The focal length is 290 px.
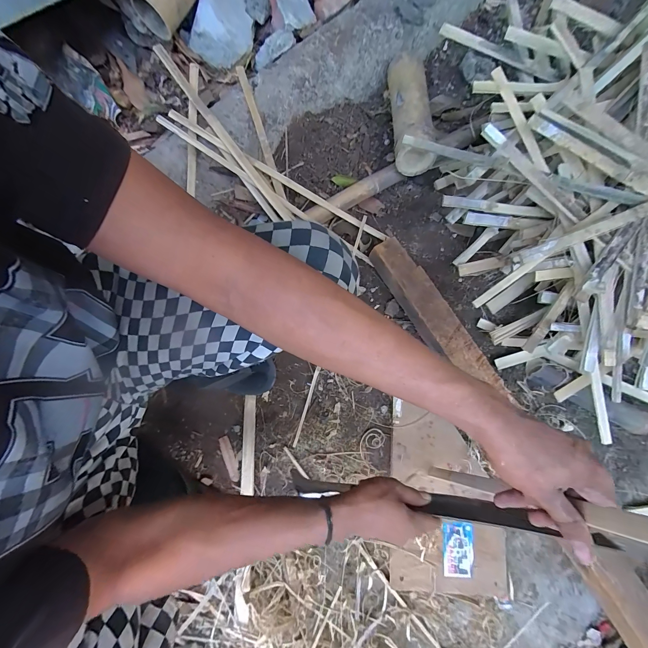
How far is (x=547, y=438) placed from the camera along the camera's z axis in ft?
0.821

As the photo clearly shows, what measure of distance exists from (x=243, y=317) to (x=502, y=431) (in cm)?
24.4

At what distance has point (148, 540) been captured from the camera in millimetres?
294

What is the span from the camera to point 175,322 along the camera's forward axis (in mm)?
337

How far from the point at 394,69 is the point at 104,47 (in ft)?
2.248

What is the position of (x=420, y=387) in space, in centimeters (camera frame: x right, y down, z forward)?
(8.3, 5.4, 24.7)

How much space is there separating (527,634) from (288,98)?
45.56 inches

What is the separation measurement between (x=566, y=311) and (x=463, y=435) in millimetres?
313

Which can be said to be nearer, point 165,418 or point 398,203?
point 165,418

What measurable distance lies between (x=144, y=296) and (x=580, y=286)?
659mm

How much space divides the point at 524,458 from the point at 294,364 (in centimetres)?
44.2

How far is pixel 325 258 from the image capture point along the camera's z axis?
29.7 cm

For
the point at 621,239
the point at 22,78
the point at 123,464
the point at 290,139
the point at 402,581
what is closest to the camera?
the point at 22,78

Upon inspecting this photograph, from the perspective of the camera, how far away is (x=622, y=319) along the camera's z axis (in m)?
0.492

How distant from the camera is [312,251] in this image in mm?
290

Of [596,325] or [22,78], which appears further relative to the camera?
[596,325]

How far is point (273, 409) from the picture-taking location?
600 millimetres

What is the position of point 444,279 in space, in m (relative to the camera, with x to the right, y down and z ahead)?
(0.277, -0.102, 0.664)

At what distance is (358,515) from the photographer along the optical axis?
1.165ft

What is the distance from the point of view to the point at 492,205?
54.5 cm

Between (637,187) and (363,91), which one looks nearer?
(637,187)

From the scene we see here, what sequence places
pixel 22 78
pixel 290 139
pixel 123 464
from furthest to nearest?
pixel 290 139 → pixel 123 464 → pixel 22 78

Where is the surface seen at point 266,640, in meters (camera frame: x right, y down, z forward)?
(-0.094, 0.514, 0.469)
